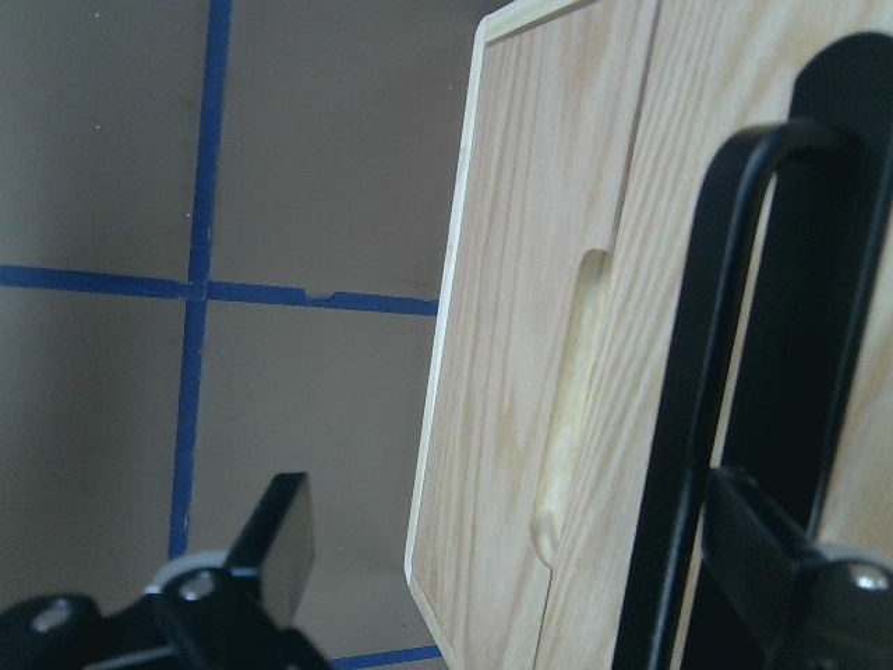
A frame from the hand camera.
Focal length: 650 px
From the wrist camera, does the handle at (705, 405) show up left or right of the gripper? Right.
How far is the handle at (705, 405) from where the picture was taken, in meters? About 0.135 m.
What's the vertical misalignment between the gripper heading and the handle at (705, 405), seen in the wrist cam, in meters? 0.028 m up.
